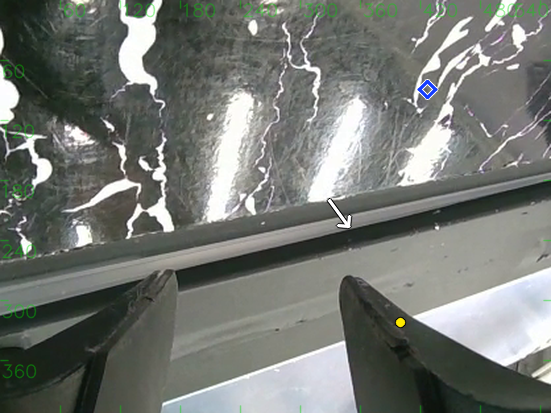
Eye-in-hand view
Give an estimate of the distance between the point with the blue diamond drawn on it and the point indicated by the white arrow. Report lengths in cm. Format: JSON {"answer_cm": 9.1}
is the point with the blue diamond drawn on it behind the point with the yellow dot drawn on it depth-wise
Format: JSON {"answer": true}
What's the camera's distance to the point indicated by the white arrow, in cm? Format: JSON {"answer_cm": 26.2}
